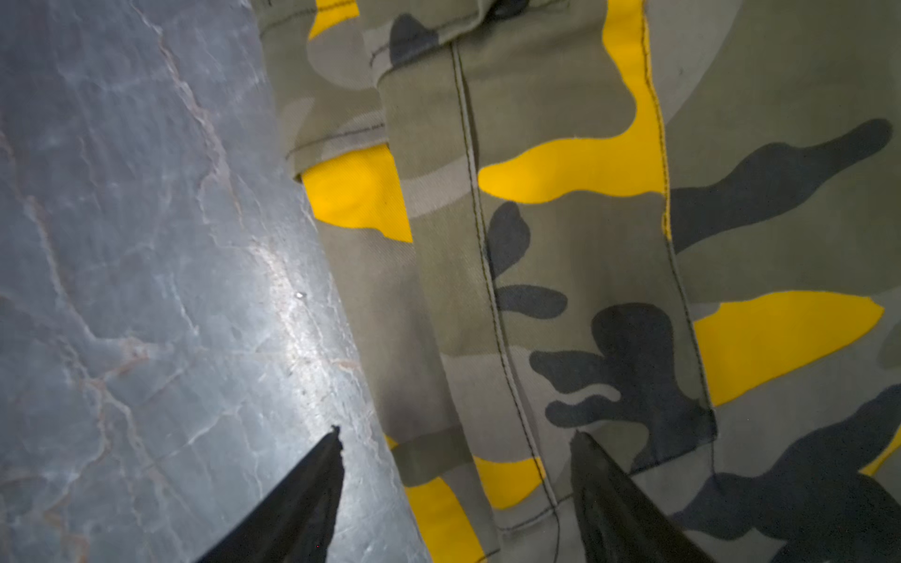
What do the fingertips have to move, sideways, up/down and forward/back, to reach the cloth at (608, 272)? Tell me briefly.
Move 2.4in right, 1.3in up and 1.8in forward.
